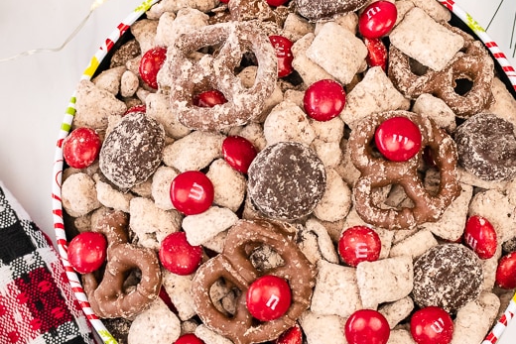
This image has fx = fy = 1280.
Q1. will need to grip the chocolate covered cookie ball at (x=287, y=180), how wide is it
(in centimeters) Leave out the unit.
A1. 2.6

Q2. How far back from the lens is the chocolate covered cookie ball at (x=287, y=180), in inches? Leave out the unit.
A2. 16.2

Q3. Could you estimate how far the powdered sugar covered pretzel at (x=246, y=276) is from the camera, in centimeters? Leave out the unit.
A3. 41.7

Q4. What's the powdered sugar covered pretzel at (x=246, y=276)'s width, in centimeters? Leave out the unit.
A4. 3.9

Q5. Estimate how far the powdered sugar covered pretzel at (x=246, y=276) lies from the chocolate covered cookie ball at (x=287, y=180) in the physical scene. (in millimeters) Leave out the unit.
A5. 34

